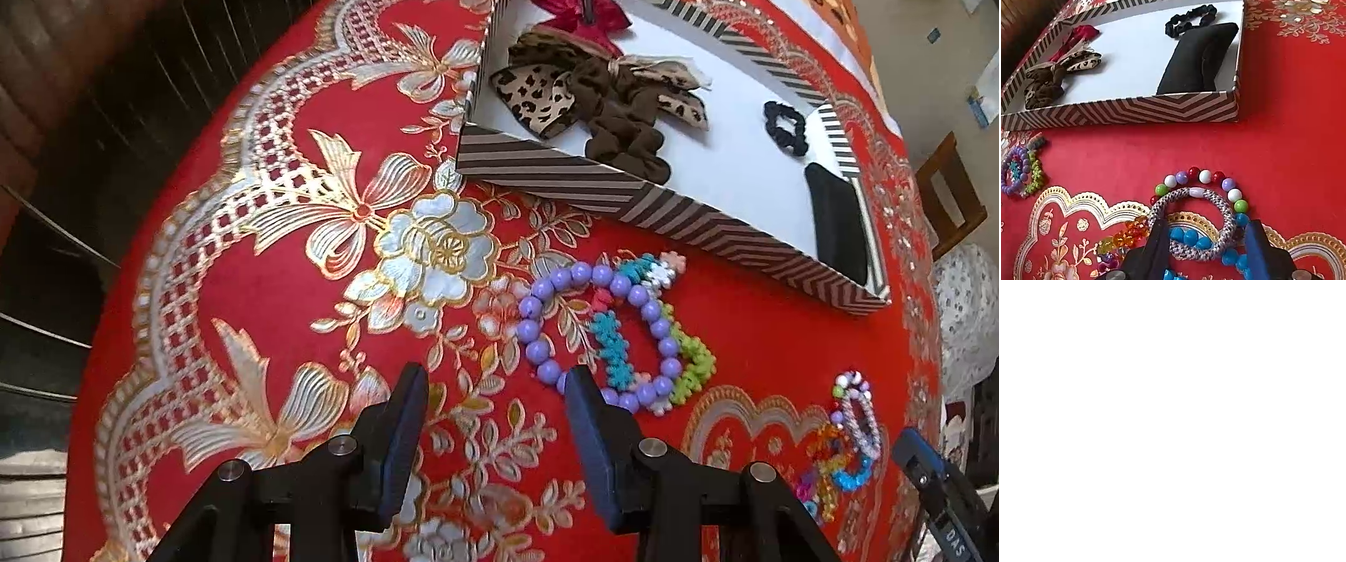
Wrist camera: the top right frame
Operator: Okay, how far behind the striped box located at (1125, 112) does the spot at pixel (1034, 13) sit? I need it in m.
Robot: 0.37m.
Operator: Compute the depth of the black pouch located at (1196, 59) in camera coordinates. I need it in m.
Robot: 0.21m.
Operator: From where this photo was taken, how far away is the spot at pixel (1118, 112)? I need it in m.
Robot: 0.23m.
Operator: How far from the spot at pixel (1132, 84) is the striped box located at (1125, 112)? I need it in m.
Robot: 0.06m.
